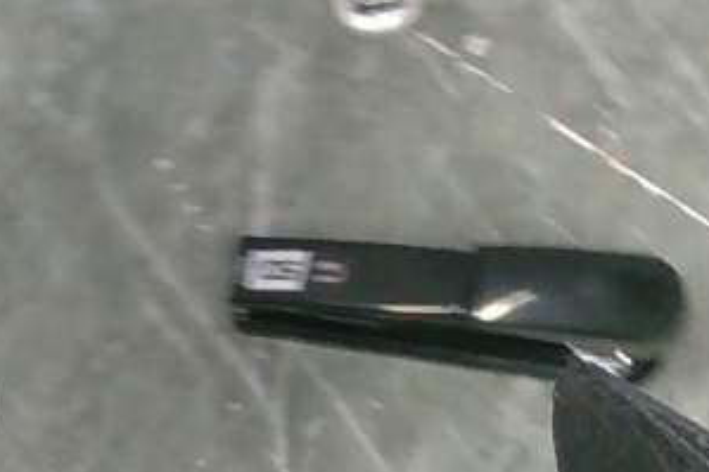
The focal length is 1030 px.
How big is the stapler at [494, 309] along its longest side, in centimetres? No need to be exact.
about 14 centimetres

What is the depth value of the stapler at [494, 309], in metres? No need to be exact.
about 0.31 metres

